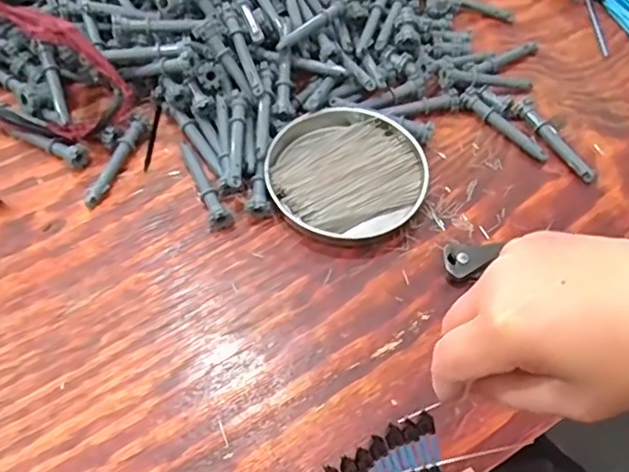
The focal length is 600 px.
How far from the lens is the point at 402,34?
0.570 meters

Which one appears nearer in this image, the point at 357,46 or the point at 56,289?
the point at 56,289

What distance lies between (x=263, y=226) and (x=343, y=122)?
0.134 meters

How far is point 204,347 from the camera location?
17.20 inches

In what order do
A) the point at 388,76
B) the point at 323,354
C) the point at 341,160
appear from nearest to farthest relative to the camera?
the point at 323,354 → the point at 341,160 → the point at 388,76

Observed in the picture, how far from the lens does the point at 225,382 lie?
42.3 centimetres

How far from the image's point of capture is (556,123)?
1.823 ft

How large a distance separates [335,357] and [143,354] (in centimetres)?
13.8

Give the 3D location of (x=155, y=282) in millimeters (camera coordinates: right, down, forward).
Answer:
(-122, 36, 463)

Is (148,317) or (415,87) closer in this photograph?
(148,317)

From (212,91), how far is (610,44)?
41.1 cm

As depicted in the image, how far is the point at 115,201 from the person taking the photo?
0.503m

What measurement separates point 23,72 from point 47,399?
0.310 metres

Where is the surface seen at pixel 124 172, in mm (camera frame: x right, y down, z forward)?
(-163, -55, 517)

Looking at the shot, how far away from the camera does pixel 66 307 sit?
45.1 cm

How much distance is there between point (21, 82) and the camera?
55.3cm

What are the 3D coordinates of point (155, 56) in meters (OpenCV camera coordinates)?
(-0.141, -0.159, 0.533)

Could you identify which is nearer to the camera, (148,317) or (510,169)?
(148,317)

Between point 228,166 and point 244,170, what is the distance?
0.053 ft

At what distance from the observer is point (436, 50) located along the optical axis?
0.581m

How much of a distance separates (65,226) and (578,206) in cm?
42.8

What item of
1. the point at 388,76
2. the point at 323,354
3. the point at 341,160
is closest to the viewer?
the point at 323,354

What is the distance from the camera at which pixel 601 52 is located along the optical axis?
1.997ft
